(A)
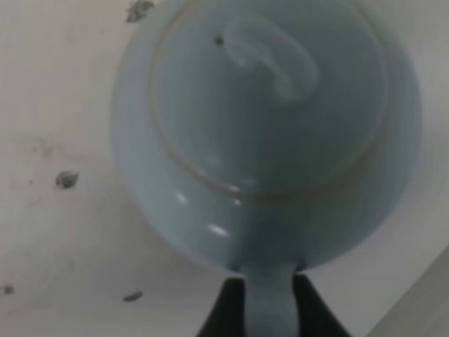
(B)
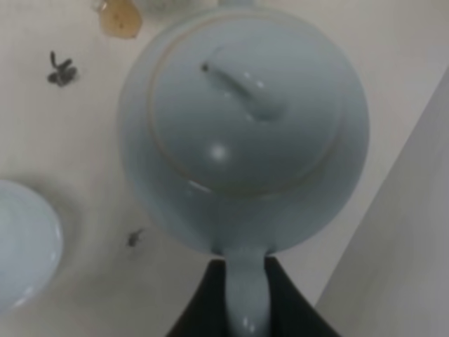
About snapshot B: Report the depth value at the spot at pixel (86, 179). roughly 8.4 inches
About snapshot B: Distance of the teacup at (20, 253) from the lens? roughly 6.9 inches
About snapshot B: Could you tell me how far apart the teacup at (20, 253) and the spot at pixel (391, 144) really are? roughly 11.4 inches
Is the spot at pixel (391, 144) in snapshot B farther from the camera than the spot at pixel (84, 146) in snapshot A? yes
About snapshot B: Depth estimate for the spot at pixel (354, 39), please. roughly 11.4 inches
